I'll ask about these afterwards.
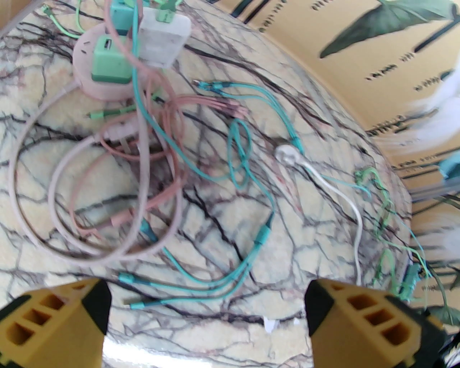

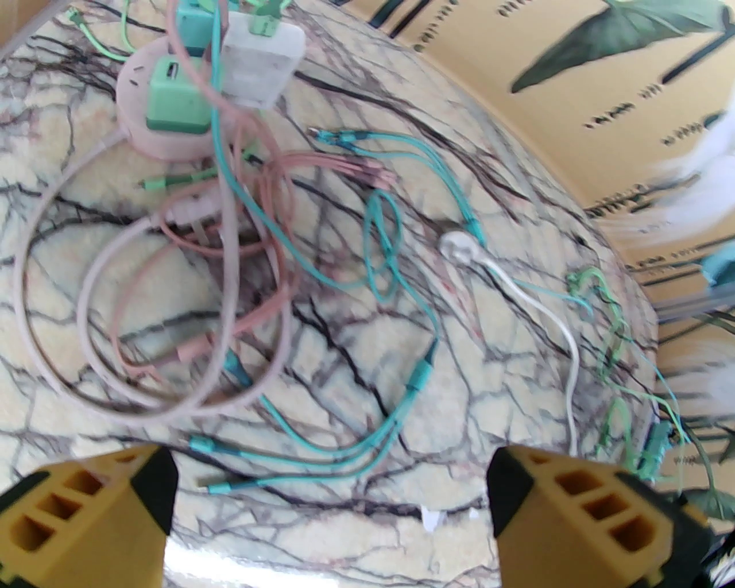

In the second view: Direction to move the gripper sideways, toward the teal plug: left.
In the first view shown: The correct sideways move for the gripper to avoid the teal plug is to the right.
